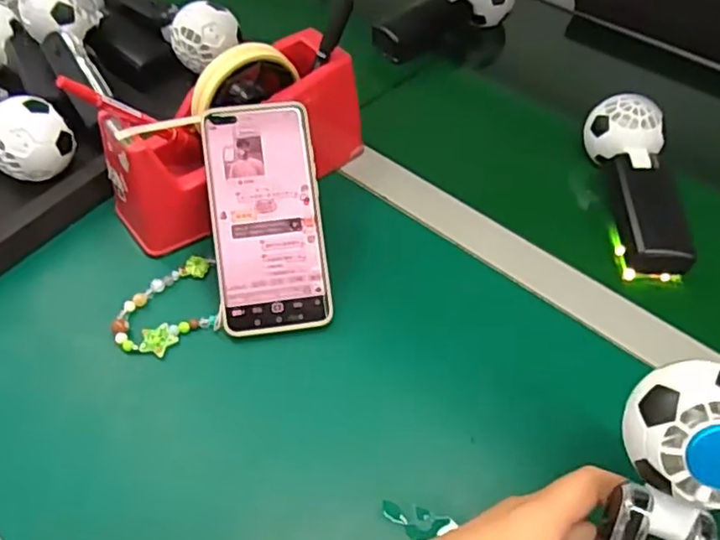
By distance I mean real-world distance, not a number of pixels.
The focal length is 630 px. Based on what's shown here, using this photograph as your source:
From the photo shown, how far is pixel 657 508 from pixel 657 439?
4.1 cm

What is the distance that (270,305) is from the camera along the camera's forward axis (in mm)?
433

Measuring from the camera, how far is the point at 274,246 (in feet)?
1.44

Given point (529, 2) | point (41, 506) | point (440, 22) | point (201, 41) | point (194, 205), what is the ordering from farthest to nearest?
1. point (529, 2)
2. point (440, 22)
3. point (201, 41)
4. point (194, 205)
5. point (41, 506)

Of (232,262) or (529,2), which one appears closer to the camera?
(232,262)

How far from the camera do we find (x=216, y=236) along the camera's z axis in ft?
1.44

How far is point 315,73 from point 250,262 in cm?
16.0

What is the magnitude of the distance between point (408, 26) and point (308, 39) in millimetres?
191

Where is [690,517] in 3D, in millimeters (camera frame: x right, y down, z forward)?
(147, 110, 281)

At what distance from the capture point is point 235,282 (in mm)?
435

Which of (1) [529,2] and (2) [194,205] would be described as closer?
(2) [194,205]

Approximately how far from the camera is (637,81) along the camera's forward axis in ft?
2.45

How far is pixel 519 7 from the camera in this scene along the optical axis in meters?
0.76

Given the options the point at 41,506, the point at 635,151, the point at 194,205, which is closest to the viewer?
the point at 41,506

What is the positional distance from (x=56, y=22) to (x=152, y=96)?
100 millimetres

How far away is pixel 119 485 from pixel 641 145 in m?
0.47

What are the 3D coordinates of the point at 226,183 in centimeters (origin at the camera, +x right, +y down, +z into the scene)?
(-9.3, -6.1, 44.0)

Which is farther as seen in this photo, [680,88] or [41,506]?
[680,88]

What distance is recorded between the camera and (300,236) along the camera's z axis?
17.37 inches

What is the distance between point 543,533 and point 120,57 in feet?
1.75

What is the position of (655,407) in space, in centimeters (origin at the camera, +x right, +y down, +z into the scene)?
(12.7, 5.9, 27.2)

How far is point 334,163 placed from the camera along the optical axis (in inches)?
20.99

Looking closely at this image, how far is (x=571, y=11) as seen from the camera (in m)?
0.75
